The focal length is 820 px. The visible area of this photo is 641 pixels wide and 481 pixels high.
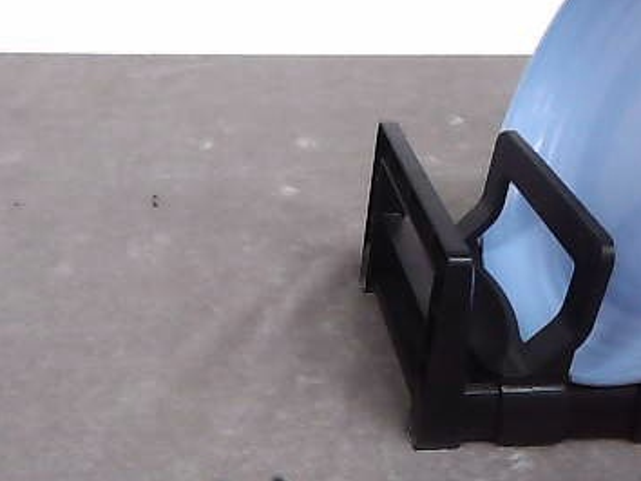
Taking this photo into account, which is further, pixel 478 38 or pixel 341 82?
pixel 478 38

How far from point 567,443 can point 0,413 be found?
0.21 metres

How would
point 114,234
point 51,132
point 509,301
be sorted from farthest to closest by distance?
1. point 51,132
2. point 114,234
3. point 509,301

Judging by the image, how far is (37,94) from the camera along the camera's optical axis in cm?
61.0

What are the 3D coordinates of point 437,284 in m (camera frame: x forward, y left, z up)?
(0.273, -0.038, -0.015)

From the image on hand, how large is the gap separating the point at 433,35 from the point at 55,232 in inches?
16.74

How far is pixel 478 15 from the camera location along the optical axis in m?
0.73

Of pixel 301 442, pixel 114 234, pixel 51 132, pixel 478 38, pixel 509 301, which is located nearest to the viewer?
pixel 301 442

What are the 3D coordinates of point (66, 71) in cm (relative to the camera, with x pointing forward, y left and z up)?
(66.2, 20.4, 13.6)

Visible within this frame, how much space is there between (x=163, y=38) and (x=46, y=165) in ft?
0.82

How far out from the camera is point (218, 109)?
598mm

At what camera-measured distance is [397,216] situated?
1.191ft

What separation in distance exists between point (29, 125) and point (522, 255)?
35.2 centimetres

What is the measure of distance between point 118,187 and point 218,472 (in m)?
0.24

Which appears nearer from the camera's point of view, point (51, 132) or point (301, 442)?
point (301, 442)

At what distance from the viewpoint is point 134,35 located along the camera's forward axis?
0.71m

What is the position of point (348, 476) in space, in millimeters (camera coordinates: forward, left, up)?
(281, -10, -82)

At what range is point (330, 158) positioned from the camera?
53.1 cm

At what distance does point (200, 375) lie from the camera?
1.067 feet

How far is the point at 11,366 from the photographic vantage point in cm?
32.2

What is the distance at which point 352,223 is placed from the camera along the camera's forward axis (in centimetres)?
45.1

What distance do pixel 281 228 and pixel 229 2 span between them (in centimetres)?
32.7
